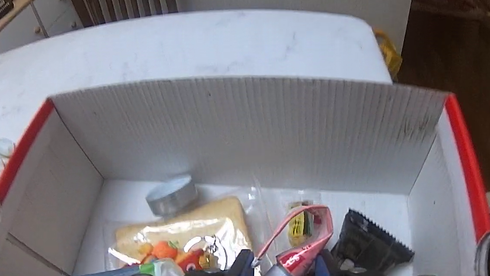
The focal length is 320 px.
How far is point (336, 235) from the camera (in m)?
0.233
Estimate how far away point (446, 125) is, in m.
0.166
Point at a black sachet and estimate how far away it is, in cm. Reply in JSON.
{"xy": [373, 245], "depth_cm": 20.5}
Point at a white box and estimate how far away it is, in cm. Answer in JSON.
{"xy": [245, 127], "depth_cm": 20.5}
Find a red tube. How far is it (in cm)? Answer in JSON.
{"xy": [299, 257], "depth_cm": 13.5}
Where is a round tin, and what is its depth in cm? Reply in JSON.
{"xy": [172, 195], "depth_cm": 22.3}
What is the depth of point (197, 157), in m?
0.234
